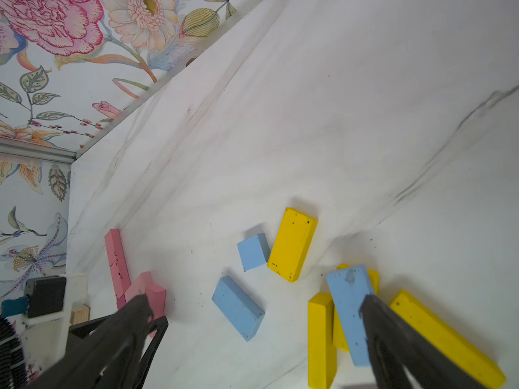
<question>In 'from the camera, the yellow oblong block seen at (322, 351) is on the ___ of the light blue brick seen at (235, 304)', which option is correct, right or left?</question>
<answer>right</answer>
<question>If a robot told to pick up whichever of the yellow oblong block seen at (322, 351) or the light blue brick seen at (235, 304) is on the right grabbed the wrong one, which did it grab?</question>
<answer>the light blue brick</answer>
